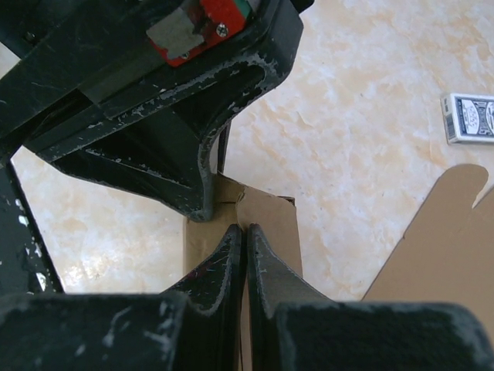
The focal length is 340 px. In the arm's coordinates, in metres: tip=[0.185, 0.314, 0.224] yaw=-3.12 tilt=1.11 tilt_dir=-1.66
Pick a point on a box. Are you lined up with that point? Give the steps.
Box: at (487, 256)
Where the gripper would land if it went straight down: (205, 251)
Gap right in the picture ≈ 0.354 m
Gap up in the picture ≈ -0.005 m
Picture right, in the arm's axes = (cos(yaw), sin(yaw)) = (cos(-3.12), sin(-3.12)) = (-1.000, -0.022)
Picture up, in the arm's axes = (-sin(yaw), cos(yaw)) = (0.022, -1.000)
Move = gap right * picture right + gap up * picture up = 0.354 * (-1.000, -0.022) + (-0.005) * (0.022, -1.000) = (-0.354, -0.003) m
New position = tip + move = (0.185, 0.314) + (-0.354, -0.003) = (-0.169, 0.311) m
Length of the move = sqrt((-0.354)^2 + (-0.003)^2) = 0.354 m
Lined up (within 0.02 m)? 0.354 >= 0.02, so no
